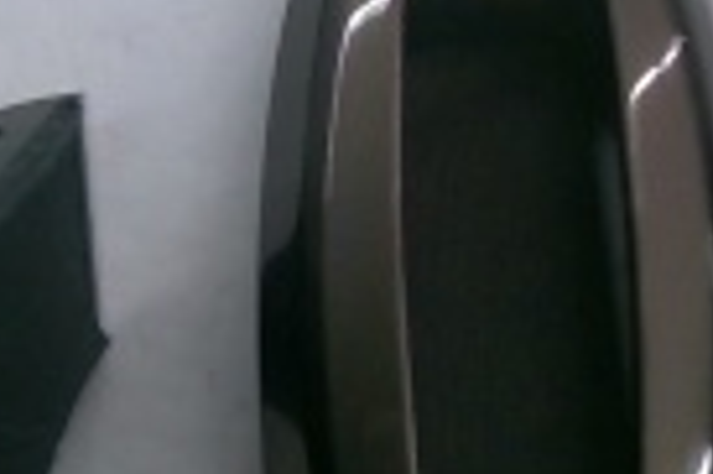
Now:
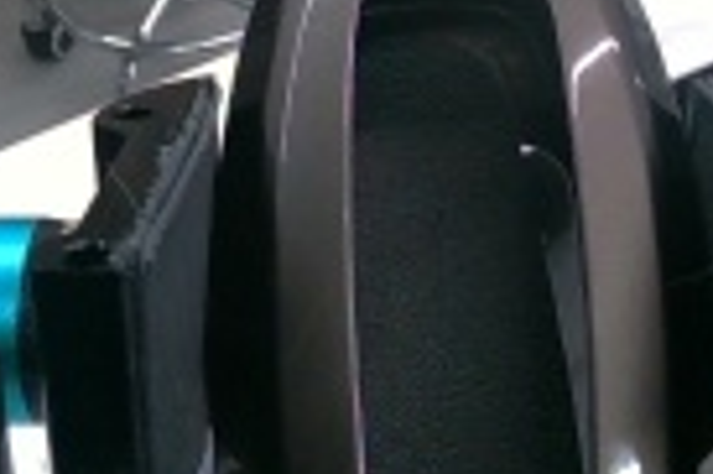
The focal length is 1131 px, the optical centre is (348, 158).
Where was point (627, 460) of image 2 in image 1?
moved
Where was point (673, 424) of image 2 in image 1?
on the gripper
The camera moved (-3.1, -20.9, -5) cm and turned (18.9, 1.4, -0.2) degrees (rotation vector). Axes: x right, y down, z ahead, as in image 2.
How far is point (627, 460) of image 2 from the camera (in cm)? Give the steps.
Match in image 1: it moved, so can't triangulate
Estimated depth: about 8.8 cm
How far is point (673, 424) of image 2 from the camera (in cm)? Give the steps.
Match in image 1: it moves with the camera, so can't triangulate
Estimated depth: about 9.1 cm
